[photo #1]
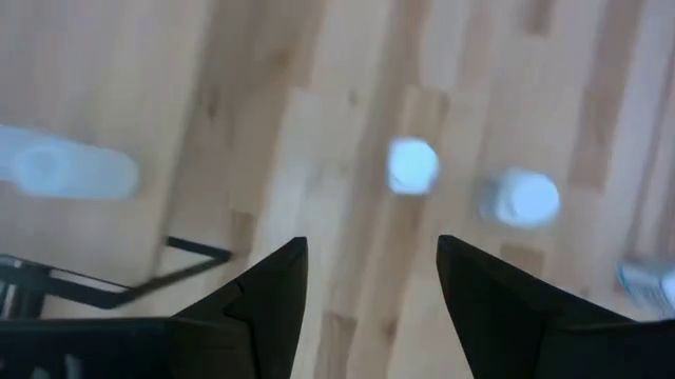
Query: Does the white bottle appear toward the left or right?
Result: right
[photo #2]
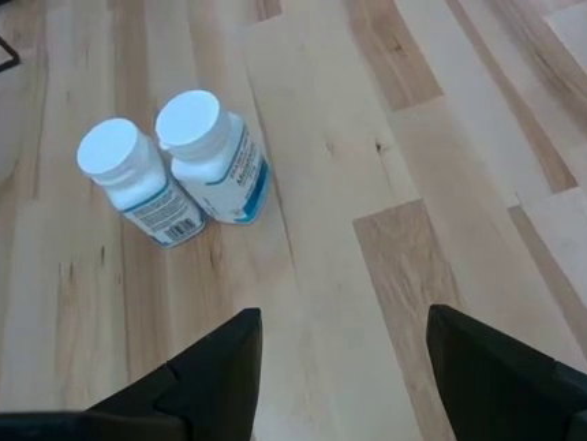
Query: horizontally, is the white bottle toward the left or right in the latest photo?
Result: left
